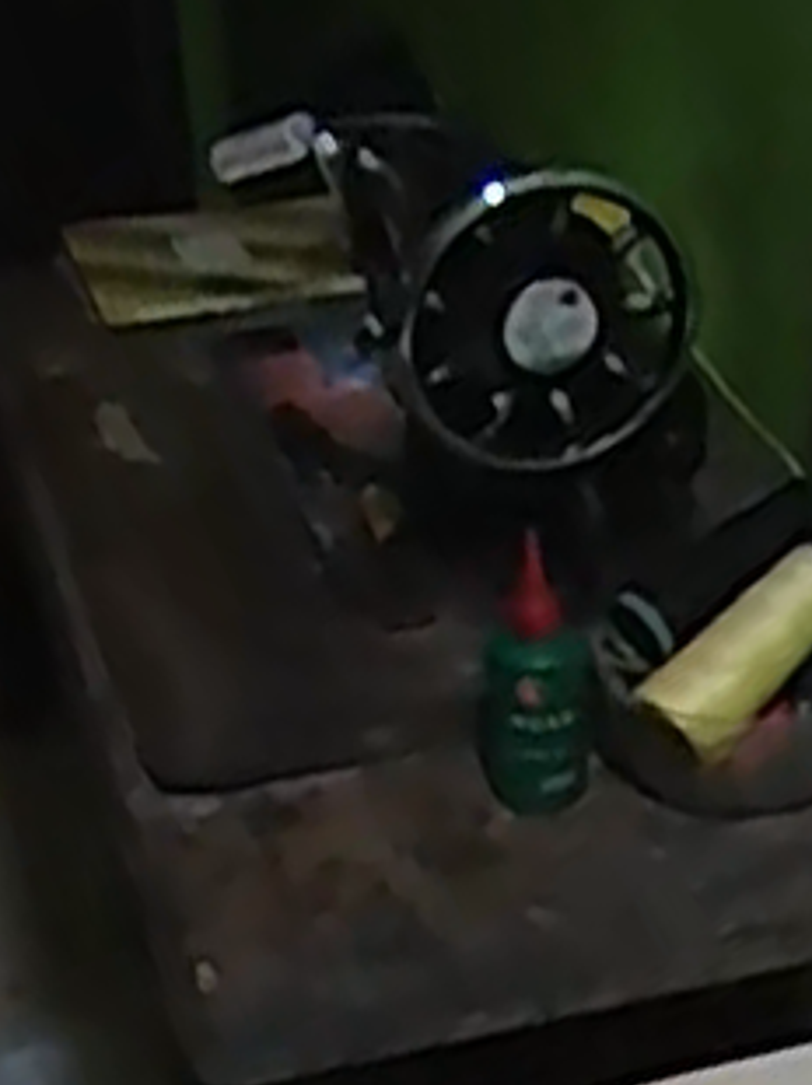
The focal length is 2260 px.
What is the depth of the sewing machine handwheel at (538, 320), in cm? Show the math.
Endpoints: (385, 349), (689, 347)
True span ≈ 13.4 cm
Span in pixels = √((689 − 385)² + (349 − 347)²) = 304 px
Distance = focal length × true span / span in pixels = 2260 × 13.4 / 304 = 99.6 cm
